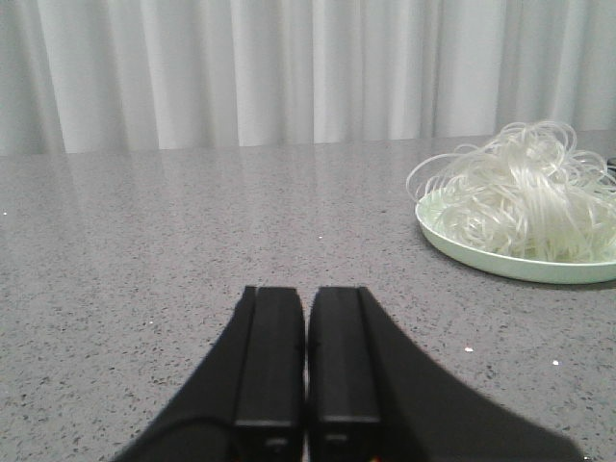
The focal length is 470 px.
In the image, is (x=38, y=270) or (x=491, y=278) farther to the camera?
(x=38, y=270)

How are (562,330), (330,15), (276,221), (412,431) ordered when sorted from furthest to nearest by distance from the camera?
(330,15) → (276,221) → (562,330) → (412,431)

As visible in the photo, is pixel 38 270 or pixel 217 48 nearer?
pixel 38 270

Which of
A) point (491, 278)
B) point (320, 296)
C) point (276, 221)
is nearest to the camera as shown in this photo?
point (320, 296)

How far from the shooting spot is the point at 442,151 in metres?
0.712

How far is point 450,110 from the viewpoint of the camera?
0.798 meters

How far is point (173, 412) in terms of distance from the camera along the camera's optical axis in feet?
0.229

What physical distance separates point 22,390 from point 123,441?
0.075 metres

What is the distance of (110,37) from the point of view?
73.7 centimetres

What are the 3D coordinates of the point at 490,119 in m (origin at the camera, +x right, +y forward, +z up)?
(0.302, 0.791, 0.150)

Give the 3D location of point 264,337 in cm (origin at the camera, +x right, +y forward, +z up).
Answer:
(-0.9, 9.2, -2.5)

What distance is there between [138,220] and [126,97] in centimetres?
37.2

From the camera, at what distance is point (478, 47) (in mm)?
755

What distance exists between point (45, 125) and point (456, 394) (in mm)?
868

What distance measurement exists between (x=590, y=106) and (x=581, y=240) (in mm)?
593

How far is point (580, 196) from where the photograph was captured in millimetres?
329

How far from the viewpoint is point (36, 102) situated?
777 millimetres

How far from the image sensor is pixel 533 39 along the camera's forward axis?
76.7cm

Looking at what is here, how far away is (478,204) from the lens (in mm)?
356

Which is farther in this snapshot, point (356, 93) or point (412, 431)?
point (356, 93)

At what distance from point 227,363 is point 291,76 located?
2.388ft

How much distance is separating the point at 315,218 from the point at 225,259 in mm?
112

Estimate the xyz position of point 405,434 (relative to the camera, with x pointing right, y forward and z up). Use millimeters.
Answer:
(13, 66, -31)
